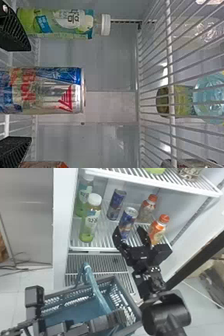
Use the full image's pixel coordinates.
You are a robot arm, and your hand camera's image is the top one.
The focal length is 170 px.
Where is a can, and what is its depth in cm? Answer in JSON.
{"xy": [19, 90], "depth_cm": 16.6}
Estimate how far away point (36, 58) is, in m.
0.466
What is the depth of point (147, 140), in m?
0.434
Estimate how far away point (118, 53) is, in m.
0.475
